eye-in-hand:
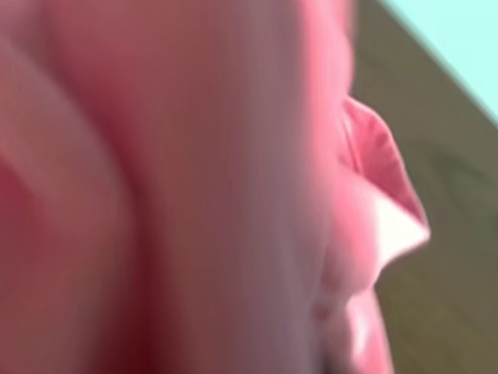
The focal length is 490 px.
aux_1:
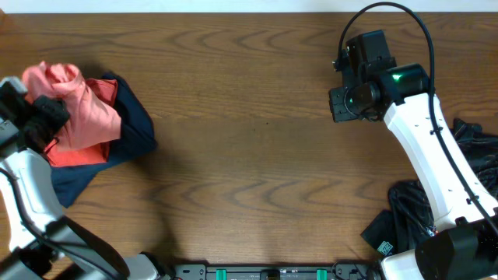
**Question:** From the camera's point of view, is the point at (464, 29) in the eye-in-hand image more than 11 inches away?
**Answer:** Yes

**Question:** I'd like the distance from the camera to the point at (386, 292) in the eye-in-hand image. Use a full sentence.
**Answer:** The distance from the camera to the point at (386, 292) in the eye-in-hand image is 14.5 inches.

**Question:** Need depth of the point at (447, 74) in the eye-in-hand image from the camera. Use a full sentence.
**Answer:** The z-distance from the camera to the point at (447, 74) in the eye-in-hand image is 18.7 inches.

